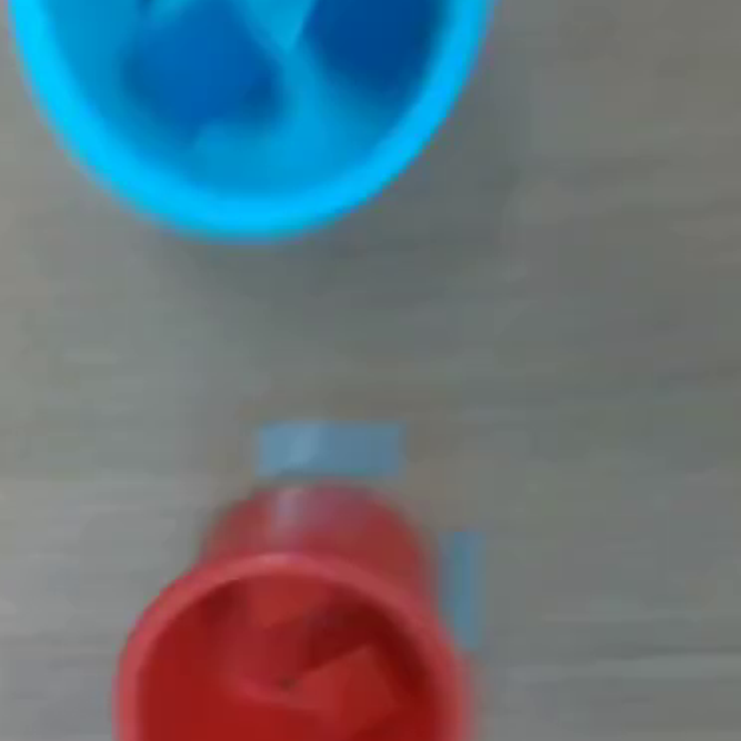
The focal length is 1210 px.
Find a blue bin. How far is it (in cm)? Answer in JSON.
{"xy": [247, 96], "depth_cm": 32.0}
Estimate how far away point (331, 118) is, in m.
0.33
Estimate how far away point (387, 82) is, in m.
0.31
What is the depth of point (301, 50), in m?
0.32
